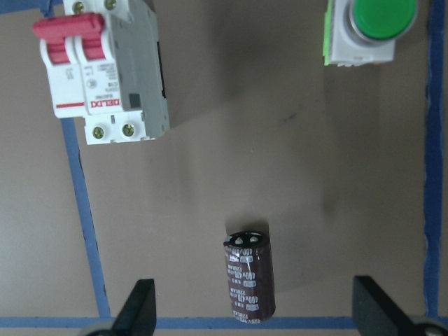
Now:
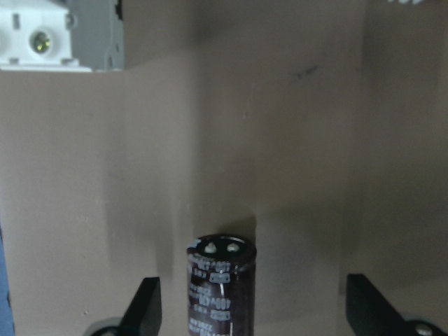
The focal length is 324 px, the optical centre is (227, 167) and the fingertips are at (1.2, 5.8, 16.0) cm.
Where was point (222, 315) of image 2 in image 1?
[251, 283]
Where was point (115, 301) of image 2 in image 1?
[177, 284]
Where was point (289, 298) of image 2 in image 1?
[298, 272]
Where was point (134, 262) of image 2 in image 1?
[188, 256]
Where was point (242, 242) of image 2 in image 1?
[259, 235]
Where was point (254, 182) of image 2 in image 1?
[263, 194]
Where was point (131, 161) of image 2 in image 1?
[180, 187]
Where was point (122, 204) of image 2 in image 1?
[176, 217]
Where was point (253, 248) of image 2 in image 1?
[267, 238]
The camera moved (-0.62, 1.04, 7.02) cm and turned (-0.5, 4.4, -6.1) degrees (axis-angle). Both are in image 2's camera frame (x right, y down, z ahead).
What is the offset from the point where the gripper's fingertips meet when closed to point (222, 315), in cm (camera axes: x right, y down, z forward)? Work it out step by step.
Same point in image 1: (251, 283)
Lens distortion: small
Without the rotation = (251, 283) rotated by (0.5, -4.4, 6.1) degrees = (214, 280)
Parallax in y = 280 - 315 = -35 px
Pixels from centre = 280 - 167 = 113 px
Depth = (focal length · move down - pixels from centre · move ahead) / parallax = (324 · 1.04 - 113 · 7.02) / (-35) = (336.96 - 793.26) / (-35) = -456.3 / (-35) = 13.0 cm
Right of the camera = (x - centre x) · depth / focal length = (222 - 227) · 13.0 / 324 = -0.2 cm
Down from the camera = (y - centre y) · depth / focal length = (315 - 167) · 13.0 / 324 = 5.9 cm
From the fingertips = (right, down, depth) - fingertips = (-0.2, 5.9, 13.0) - (1.2, 5.8, 16.0) = (-1.4, 0.1, -3.0) cm
Between the fingers? maybe
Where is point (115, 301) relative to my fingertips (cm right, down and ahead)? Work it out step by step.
Same point in image 1: (177, 284)
Lens distortion: small
Without the rotation = (177, 284) rotated by (0.5, -4.4, 6.1) degrees = (139, 275)
Parallax in y = 275 - 301 = -26 px
Pixels from centre = 275 - 167 = 108 px
Depth = (focal length · move down - pixels from centre · move ahead) / parallax = (324 · 1.04 - 108 · 7.02) / (-26) = (336.96 - 758.16) / (-26) = -421.2 / (-26) = 16.2 cm
Right of the camera = (x - centre x) · depth / focal length = (115 - 227) · 16.2 / 324 = -5.6 cm
Down from the camera = (y - centre y) · depth / focal length = (301 - 167) · 16.2 / 324 = 6.7 cm
From the fingertips = (right, down, depth) - fingertips = (-5.6, 6.7, 16.2) - (1.2, 5.8, 16.0) = (-6.8, 0.9, 0.2) cm
Between the fingers? no
